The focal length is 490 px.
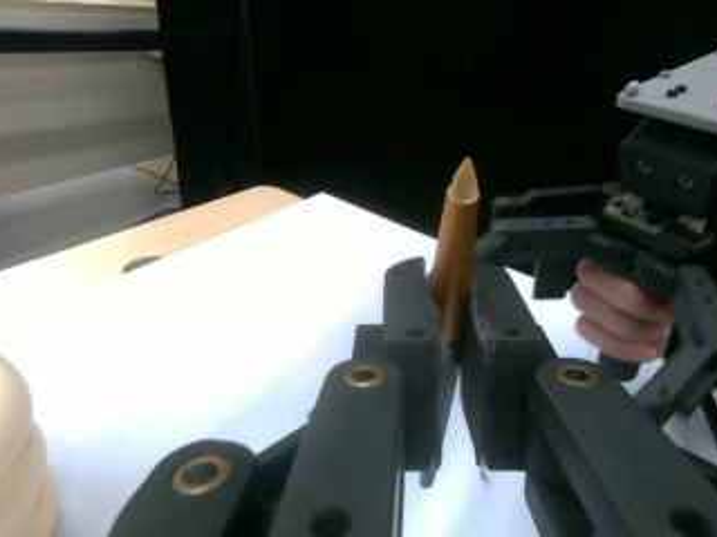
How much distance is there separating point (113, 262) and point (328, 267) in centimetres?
21.1

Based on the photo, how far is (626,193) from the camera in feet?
0.755

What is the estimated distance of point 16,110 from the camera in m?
1.348

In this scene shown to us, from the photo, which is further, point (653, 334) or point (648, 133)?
point (653, 334)

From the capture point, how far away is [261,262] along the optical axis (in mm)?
494

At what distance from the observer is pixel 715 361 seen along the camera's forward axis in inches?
6.23

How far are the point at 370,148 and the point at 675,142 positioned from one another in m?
1.129

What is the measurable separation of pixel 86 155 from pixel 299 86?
28.63 inches

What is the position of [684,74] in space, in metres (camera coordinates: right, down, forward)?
(0.148, -0.088, 0.208)

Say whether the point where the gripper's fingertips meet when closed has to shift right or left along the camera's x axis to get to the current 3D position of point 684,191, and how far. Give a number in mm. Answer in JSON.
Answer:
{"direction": "right", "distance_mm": 124}

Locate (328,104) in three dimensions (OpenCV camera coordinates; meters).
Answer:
(-0.080, -0.446, 1.319)

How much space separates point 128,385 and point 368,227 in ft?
1.086

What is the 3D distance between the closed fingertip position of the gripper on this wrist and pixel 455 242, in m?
0.029

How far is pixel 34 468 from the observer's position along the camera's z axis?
224 mm

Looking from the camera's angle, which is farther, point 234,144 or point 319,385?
point 234,144

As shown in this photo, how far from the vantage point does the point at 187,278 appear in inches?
17.93

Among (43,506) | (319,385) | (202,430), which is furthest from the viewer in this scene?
(319,385)

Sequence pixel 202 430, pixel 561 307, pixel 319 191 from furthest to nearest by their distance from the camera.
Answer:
1. pixel 319 191
2. pixel 561 307
3. pixel 202 430

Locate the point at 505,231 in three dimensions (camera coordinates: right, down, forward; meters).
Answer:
(0.071, -0.018, 0.230)

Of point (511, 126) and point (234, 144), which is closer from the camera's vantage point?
point (511, 126)

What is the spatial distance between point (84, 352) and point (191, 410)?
9.9 centimetres

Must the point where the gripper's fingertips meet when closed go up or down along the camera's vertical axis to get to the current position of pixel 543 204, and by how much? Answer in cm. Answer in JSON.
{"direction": "up", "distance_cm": 4.0}

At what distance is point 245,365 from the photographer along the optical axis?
37.0cm

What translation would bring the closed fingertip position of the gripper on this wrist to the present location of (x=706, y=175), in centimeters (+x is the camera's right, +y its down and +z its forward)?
(12.6, -4.5, 7.9)

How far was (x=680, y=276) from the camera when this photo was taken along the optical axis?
0.196m

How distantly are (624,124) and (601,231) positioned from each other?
0.870 metres

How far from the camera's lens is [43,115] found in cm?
140.8
